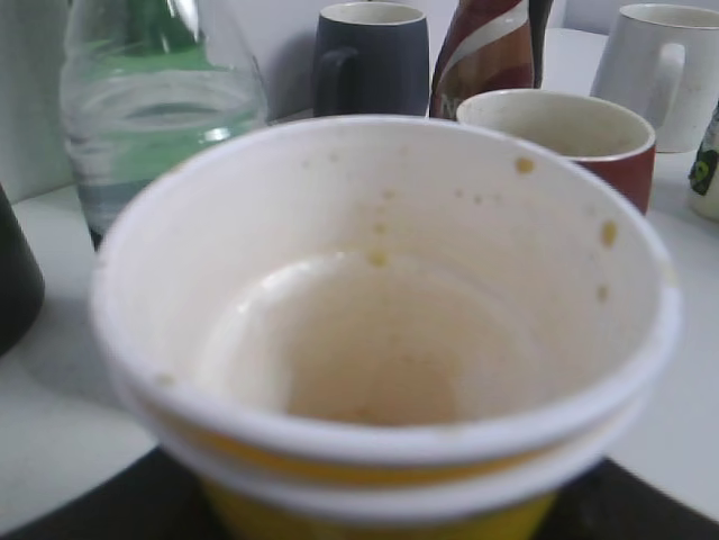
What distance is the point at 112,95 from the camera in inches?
5.76

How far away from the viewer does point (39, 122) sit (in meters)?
0.330

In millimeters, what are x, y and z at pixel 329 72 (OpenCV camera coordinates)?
(-20, -116, 361)

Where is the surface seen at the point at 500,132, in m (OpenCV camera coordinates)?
(0.065, -0.055, 0.256)

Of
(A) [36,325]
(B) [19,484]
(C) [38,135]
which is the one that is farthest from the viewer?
(C) [38,135]

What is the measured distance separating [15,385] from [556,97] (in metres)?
0.254

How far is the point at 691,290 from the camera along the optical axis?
262 millimetres

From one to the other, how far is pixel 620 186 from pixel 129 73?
0.535 ft

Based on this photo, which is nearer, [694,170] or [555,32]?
[694,170]

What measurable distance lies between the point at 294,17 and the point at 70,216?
0.234 meters

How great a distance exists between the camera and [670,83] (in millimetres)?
368

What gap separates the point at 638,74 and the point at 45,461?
405 mm

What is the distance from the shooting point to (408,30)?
1.225ft

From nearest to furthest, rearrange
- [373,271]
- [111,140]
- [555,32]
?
[373,271] → [111,140] → [555,32]

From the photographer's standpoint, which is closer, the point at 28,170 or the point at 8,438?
the point at 8,438

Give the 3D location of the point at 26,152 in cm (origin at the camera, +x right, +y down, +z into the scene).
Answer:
(-19.8, -5.8, 33.1)

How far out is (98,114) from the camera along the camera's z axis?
0.147 metres

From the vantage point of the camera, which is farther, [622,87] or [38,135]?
[622,87]

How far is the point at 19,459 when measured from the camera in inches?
7.24

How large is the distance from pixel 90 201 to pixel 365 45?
0.837 feet

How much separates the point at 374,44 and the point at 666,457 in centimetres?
28.9

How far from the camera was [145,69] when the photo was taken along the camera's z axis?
146 mm

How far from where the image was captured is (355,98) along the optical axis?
1.247 feet
